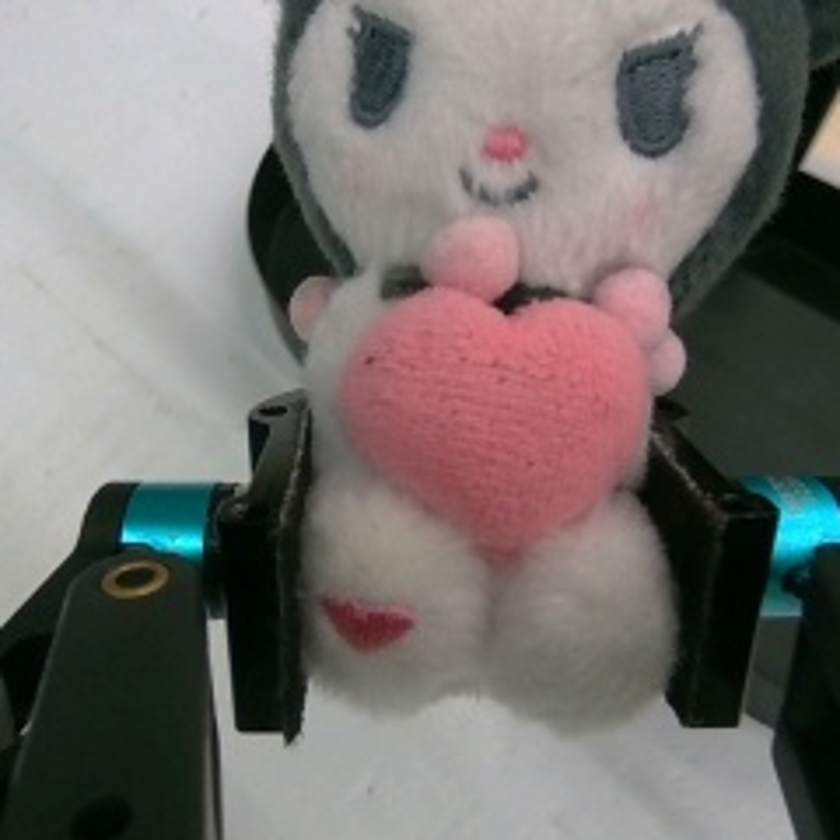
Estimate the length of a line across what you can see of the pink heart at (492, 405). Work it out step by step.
True span ≈ 2.0 cm
Endpoints: (411, 487), (589, 309)
Span in pixels = √((589 - 411)² + (487 - 309)²) = 252 px
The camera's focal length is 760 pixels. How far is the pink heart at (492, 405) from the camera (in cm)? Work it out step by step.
Distance from the camera = focal length × true span / span in pixels = 760 × 2.0 / 252 = 6.0 cm
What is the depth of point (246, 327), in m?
0.271
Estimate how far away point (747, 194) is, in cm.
6.8
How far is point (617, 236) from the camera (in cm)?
6.5
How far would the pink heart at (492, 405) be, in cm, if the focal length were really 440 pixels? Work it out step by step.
Distance from the camera = focal length × true span / span in pixels = 440 × 2.0 / 252 = 3.5 cm
